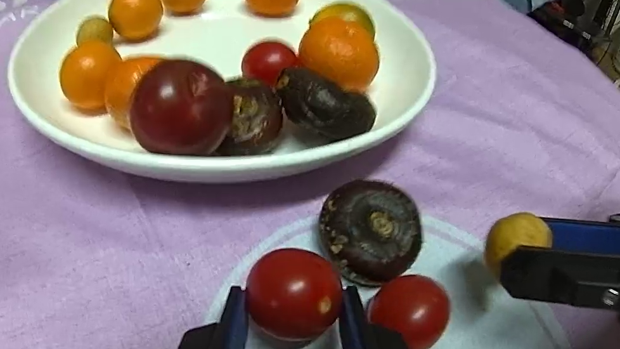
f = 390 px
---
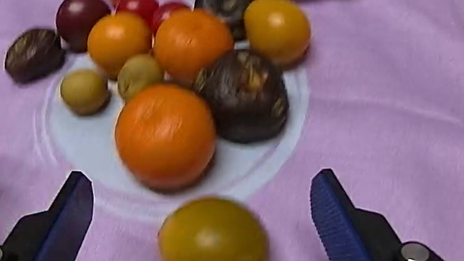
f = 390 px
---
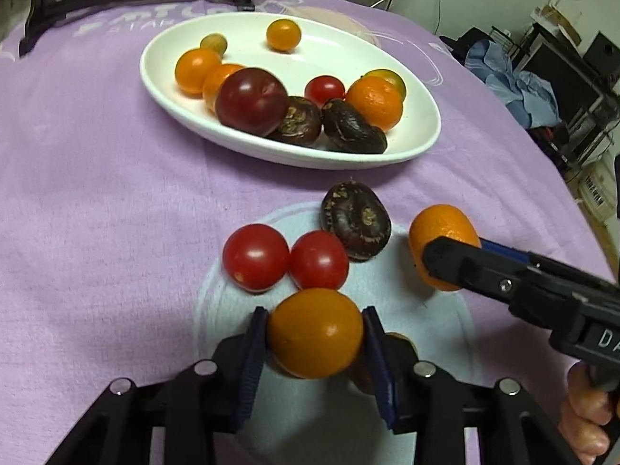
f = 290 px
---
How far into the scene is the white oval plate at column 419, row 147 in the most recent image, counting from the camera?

17.7 centimeters.

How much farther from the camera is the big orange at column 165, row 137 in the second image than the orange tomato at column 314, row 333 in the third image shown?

5.8 centimeters.

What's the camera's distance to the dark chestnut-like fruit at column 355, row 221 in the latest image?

15.0 centimeters.

